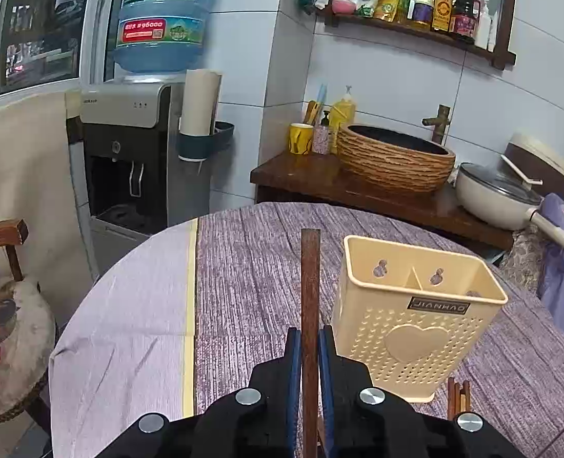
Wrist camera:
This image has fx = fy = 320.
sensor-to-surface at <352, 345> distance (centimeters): 24
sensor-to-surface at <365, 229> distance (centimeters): 63
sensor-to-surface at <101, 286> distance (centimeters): 38
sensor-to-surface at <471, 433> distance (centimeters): 5
